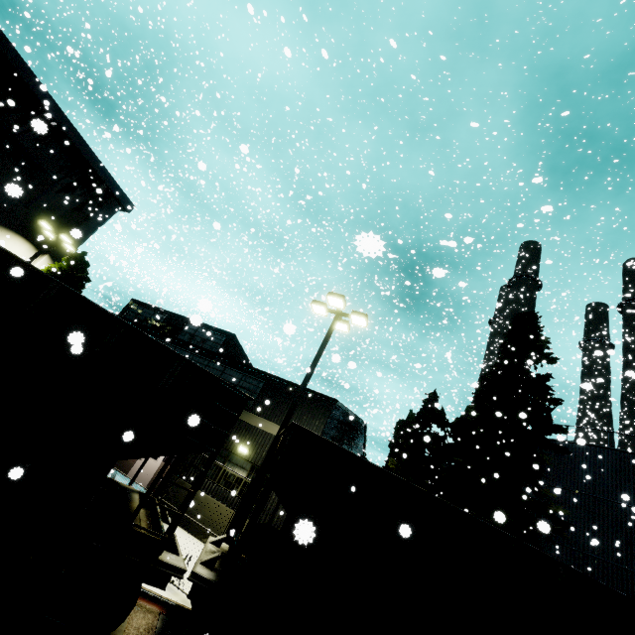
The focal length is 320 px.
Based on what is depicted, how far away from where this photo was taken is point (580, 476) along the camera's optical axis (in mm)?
19547

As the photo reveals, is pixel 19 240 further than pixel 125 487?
Yes

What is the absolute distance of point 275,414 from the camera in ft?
52.4

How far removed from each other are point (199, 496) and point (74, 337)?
13.2m

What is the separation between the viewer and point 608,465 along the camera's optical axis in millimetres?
19078

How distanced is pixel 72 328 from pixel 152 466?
51.4 ft

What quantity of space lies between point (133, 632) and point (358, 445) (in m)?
22.7

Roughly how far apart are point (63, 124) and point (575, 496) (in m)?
38.8

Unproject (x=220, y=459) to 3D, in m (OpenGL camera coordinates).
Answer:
(-4.66, -6.86, -15.30)

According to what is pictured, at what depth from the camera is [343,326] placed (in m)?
13.7

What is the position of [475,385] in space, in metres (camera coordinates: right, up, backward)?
(4.29, -1.84, -8.61)

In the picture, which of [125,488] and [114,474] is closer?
[125,488]

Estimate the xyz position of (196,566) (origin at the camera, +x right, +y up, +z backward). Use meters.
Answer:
(-2.13, -4.39, -5.61)

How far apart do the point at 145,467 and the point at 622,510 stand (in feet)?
87.4

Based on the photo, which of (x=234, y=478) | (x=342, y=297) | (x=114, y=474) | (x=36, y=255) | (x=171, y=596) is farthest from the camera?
(x=36, y=255)

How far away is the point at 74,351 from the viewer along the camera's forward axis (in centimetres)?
253

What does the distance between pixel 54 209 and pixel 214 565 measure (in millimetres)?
25044

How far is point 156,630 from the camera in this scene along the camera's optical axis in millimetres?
6145

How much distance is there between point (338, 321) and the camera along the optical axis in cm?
1360

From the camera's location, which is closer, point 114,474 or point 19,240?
point 114,474

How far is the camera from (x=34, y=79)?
59.1ft

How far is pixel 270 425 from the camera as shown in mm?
15695

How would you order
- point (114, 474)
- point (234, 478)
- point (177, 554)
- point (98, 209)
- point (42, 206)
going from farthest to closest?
1. point (98, 209)
2. point (42, 206)
3. point (114, 474)
4. point (234, 478)
5. point (177, 554)
